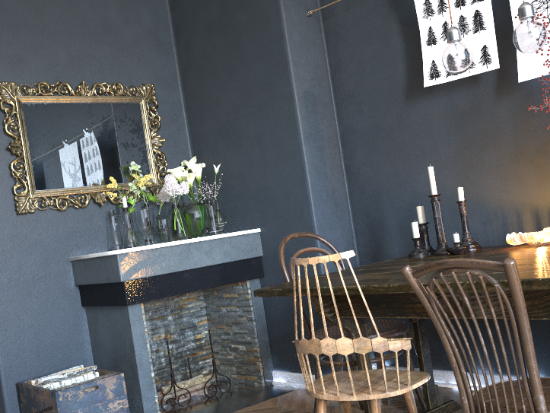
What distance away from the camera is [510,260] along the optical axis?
62.5 inches

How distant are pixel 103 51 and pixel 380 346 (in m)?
2.93

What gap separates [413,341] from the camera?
3578 millimetres

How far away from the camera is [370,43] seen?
3766mm

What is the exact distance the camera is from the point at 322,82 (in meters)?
3.97

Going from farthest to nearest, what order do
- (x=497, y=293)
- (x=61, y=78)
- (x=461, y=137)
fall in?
(x=61, y=78) > (x=461, y=137) > (x=497, y=293)

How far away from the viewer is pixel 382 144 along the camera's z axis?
3.77m

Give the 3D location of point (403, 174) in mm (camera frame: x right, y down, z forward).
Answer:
(688, -170, 3676)

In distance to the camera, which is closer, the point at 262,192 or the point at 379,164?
the point at 379,164

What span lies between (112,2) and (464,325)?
2.94m

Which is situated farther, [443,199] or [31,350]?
[31,350]

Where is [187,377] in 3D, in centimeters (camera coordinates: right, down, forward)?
(-57, 112, 435)

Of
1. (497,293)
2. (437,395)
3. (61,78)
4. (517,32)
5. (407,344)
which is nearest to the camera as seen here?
(497,293)

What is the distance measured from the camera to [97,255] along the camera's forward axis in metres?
3.67

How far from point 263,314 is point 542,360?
5.40ft

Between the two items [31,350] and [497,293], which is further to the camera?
[31,350]

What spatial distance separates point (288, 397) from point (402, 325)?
3.48 feet

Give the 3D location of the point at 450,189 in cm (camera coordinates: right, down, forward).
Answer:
(88, -8, 346)

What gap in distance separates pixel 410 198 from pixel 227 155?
4.14ft

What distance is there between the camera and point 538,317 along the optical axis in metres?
2.09

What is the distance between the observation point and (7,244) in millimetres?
3749

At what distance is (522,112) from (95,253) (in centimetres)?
229

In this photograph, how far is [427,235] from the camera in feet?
10.7
